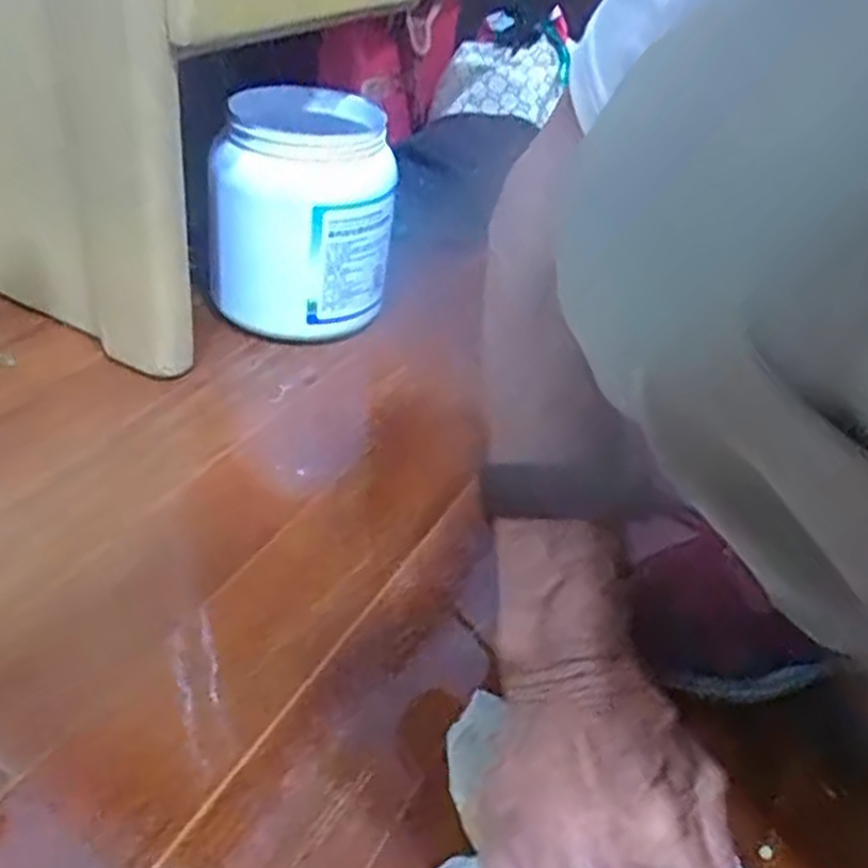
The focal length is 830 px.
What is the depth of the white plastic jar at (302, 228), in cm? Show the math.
Edges: (299, 85), (299, 341)
Real size ≈ 20.5 cm
Apparent size = 341 − 85 = 256 px
Depth = focal length × real size ÷ apparent size = 830 × 20.5 ÷ 256 = 66.5 cm
